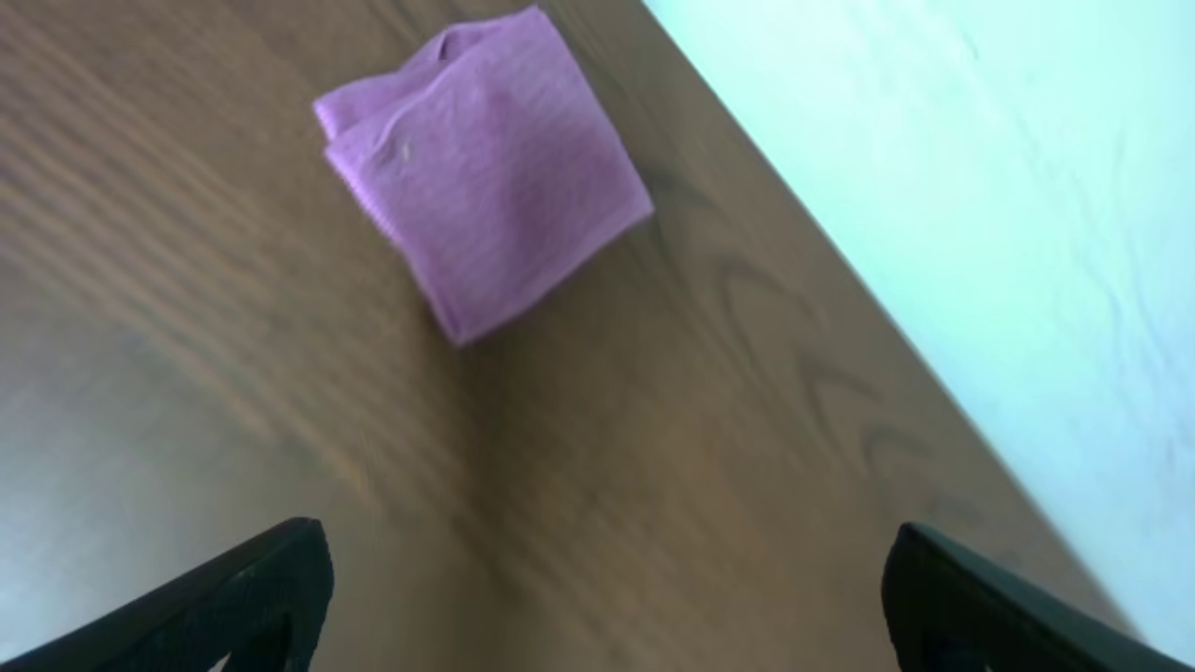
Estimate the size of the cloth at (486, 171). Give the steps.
True size ≈ 14.0 cm
Edges: (418, 52), (552, 286)
Size in the image = √((552 - 418)² + (286 - 52)²) = 270 px
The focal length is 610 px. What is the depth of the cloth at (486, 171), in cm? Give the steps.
Depth = focal length · true size / size in the image = 610 · 14.0 / 270 = 31.6 cm
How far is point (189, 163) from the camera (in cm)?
26.3
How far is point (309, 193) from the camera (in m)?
0.288
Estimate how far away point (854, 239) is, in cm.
49.2
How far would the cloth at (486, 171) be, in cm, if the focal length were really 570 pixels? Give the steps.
Depth = focal length · true size / size in the image = 570 · 14.0 / 270 = 29.6 cm
